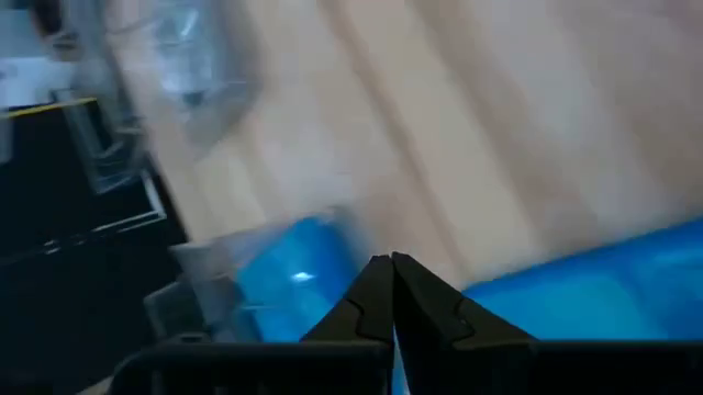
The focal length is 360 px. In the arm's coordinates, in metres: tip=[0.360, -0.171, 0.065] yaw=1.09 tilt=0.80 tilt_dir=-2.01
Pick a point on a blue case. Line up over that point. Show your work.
Blue case: at (594, 291)
Where the gripper would land: (495, 201)
Error right in the image ≈ 0.045 m
Error up in the image ≈ -0.018 m
Image right, in the arm's axes = (cos(yaw), sin(yaw)) = (cos(1.09), sin(1.09)) = (0.462, 0.887)
Image up, in the arm's axes = (-sin(yaw), cos(yaw)) = (-0.887, 0.462)
Move = error right × image right + error up × image up = 0.045 × (0.462, 0.887) + (-0.018) × (-0.887, 0.462) = (0.037, 0.032) m
Goal = tip + move = (0.360, -0.171) + (0.037, 0.032) = (0.397, -0.139) m
Length of the move = √(0.037² + 0.032²) = 0.049 m
Lined up to begin with (within 0.02 m)? 0.049 ≥ 0.02, so no
